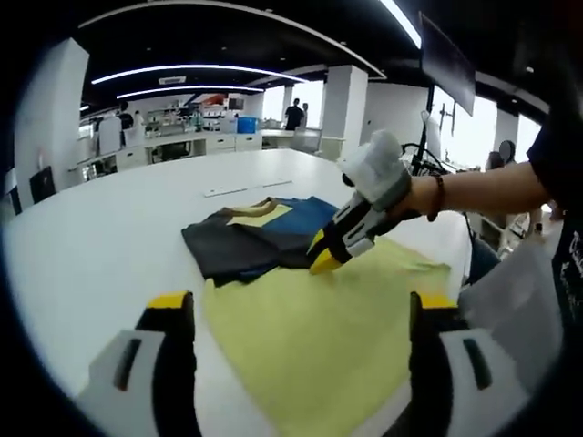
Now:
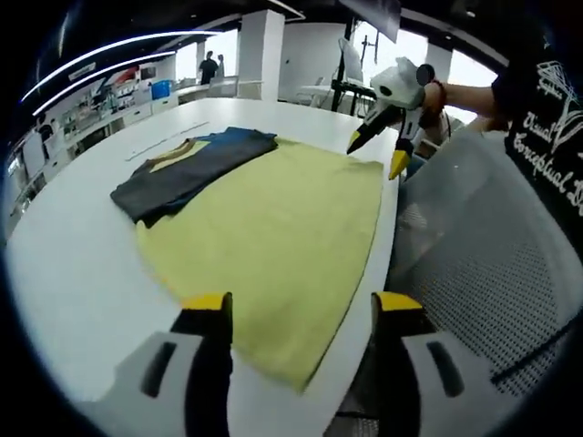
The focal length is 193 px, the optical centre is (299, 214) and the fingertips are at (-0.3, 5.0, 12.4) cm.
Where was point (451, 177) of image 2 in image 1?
[508, 287]
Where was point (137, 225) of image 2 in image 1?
[206, 281]
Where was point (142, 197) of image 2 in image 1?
[215, 251]
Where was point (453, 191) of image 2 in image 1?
[507, 301]
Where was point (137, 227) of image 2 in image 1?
[206, 283]
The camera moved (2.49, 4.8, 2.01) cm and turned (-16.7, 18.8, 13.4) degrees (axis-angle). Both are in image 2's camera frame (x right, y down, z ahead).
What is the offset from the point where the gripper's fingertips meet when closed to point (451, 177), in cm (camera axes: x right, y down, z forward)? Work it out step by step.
In image 1: (508, 287)
Lens distortion: too large to triangulate
Depth by eye ≈ 18.2 cm
Right of the camera ≈ 18.9 cm
Down from the camera ≈ -4.5 cm
From the fingertips = (right, down, depth) − fingertips = (18.9, -4.5, 18.2) − (-0.3, 5.0, 12.4) = (19.2, -9.5, 5.8) cm
If I closed now, would that point be between the fingertips? no
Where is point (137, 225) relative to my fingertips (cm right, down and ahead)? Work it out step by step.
In image 1: (206, 281)
Lens distortion: too large to triangulate
Depth by eye ≈ 17.7 cm
Right of the camera ≈ -20.5 cm
Down from the camera ≈ 1.4 cm
From the fingertips = (right, down, depth) − fingertips = (-20.5, 1.4, 17.7) − (-0.3, 5.0, 12.4) = (-20.2, -3.6, 5.3) cm
If I closed now, would that point be between the fingertips? no
